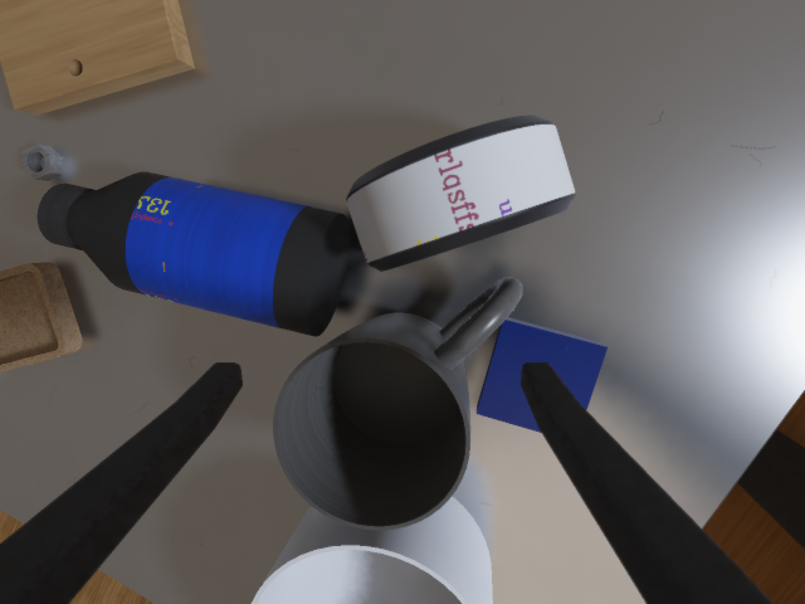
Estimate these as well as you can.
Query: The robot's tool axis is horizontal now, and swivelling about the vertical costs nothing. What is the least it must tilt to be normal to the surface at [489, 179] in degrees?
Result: 73
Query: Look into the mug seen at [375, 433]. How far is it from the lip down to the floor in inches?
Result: 2.6
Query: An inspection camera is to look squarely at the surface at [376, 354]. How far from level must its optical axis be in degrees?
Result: 90
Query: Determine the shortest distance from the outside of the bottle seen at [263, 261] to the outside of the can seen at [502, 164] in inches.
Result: 0.4
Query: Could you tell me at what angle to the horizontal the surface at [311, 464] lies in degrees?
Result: 89
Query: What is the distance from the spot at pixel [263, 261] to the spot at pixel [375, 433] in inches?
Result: 4.3
